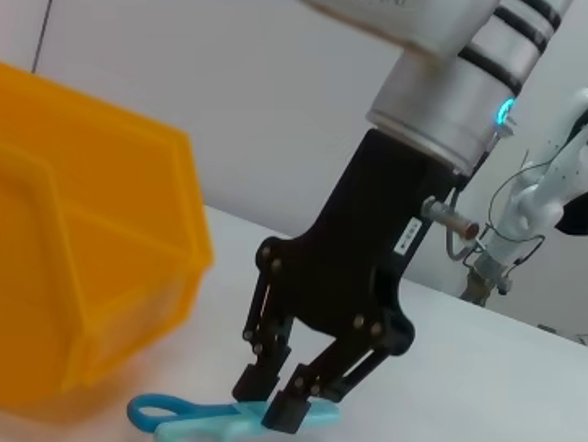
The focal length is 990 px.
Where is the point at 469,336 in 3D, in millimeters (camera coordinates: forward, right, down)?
(731, 129, 85)

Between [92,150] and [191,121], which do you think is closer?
[92,150]

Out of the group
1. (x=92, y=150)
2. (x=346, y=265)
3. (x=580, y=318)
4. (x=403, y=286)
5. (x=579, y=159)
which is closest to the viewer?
(x=346, y=265)

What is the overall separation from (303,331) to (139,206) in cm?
16.3

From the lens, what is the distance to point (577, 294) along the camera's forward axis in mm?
2494

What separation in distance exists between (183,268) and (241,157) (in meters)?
0.373

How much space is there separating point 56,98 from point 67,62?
1.205 ft

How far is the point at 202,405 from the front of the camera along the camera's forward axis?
1.524 feet

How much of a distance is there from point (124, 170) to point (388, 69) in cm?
35.7

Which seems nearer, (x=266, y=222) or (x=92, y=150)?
(x=92, y=150)

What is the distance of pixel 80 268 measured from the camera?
539 mm

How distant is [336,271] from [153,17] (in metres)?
0.477

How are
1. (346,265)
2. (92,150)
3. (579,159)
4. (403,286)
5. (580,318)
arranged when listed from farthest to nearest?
(580,318) > (579,159) > (403,286) > (92,150) > (346,265)

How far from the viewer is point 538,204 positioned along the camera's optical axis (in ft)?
6.417

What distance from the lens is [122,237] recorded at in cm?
53.5

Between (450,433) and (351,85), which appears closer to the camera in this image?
(450,433)

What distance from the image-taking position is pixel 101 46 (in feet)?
2.877

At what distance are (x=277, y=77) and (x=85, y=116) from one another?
33.9 centimetres

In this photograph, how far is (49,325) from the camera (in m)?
0.416

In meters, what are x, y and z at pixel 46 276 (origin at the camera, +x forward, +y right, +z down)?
(0.411, -0.102, 0.023)

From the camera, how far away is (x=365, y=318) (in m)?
0.446

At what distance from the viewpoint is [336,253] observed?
452mm

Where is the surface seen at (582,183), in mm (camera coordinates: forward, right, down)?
(1919, 555, -73)
